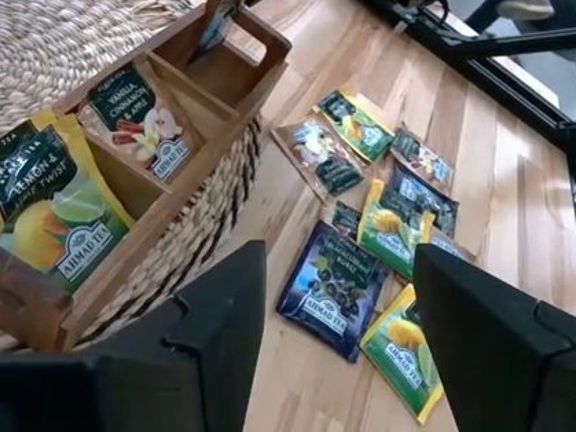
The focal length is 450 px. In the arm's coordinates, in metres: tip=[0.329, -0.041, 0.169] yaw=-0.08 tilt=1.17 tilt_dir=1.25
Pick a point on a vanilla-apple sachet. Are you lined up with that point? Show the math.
Vanilla-apple sachet: at (135, 116)
Spot straight below the gripper: (163, 430)
Error right in the image ≈ -0.064 m
Error up in the image ≈ 0.145 m
Image right, in the arm's axes = (cos(yaw), sin(yaw)) = (cos(-0.08), sin(-0.08)) = (0.997, -0.080)
Image up, in the arm's axes = (-sin(yaw), cos(yaw)) = (0.080, 0.997)
Move = error right × image right + error up × image up = -0.064 × (0.997, -0.080) + 0.145 × (0.080, 0.997) = (-0.052, 0.150) m
Goal = tip + move = (0.329, -0.041) + (-0.052, 0.150) = (0.277, 0.109) m
Distance to move = √((-0.052)² + 0.150²) = 0.159 m
Lined up (within 0.02 m)? 0.159 ≥ 0.02, so no
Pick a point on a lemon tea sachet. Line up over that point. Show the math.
Lemon tea sachet: at (40, 198)
Spot straight below the gripper: (163, 430)
Error right in the image ≈ -0.086 m
Error up in the image ≈ 0.070 m
Image right, in the arm's axes = (cos(yaw), sin(yaw)) = (cos(-0.08), sin(-0.08)) = (0.997, -0.080)
Image up, in the arm's axes = (-sin(yaw), cos(yaw)) = (0.080, 0.997)
Move = error right × image right + error up × image up = -0.086 × (0.997, -0.080) + 0.070 × (0.080, 0.997) = (-0.080, 0.077) m
Goal = tip + move = (0.329, -0.041) + (-0.080, 0.077) = (0.249, 0.036) m
Distance to move = √((-0.080)² + 0.077²) = 0.111 m
Already lined up (within 0.02 m)? 0.111 ≥ 0.02, so no
